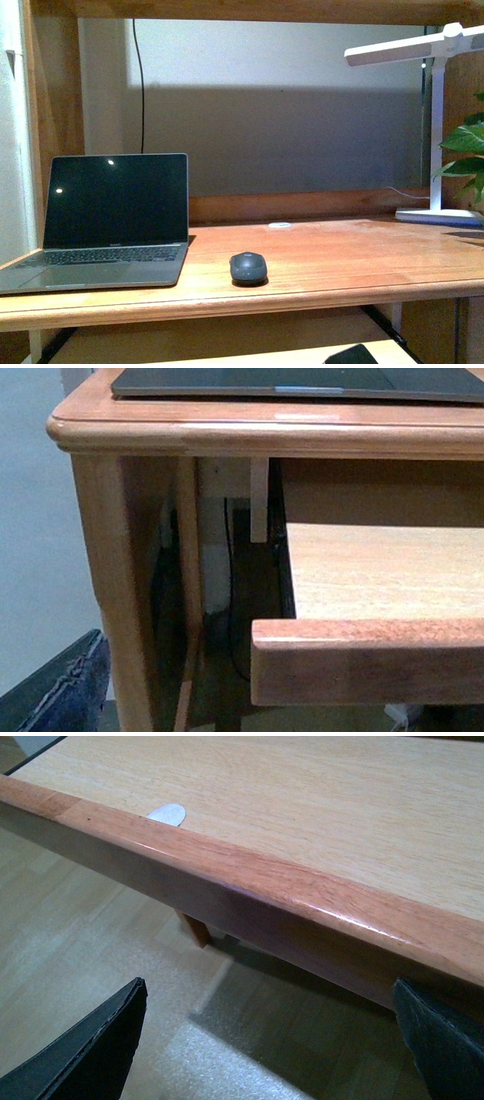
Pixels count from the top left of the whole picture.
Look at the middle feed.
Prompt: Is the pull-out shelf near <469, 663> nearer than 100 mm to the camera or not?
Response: no

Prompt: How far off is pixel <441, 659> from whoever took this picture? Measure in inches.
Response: Somewhere near 9.8 in.

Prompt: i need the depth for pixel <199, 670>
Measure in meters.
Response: About 1.114 m.

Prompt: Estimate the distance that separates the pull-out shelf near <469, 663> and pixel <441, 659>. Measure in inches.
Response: Best guess: 0.6 in.

